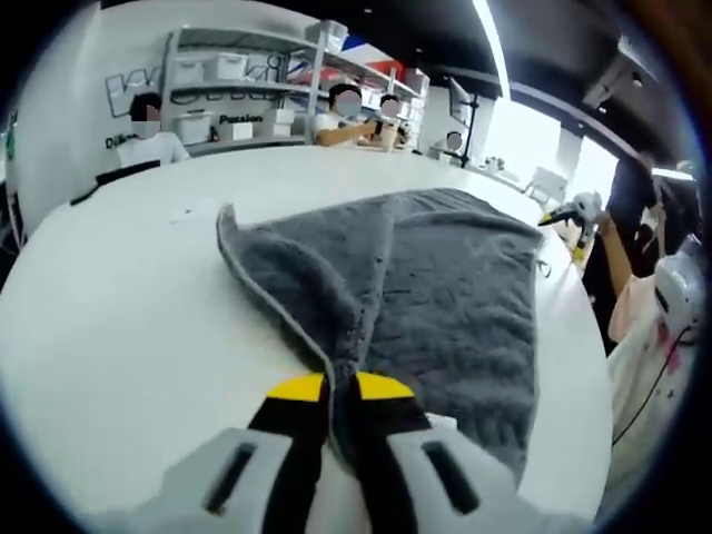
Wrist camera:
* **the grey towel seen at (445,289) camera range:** 8 in.
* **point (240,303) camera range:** 6 in.
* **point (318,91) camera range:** 83 in.
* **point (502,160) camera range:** 123 in.
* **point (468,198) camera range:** 21 in.
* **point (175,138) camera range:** 42 in.
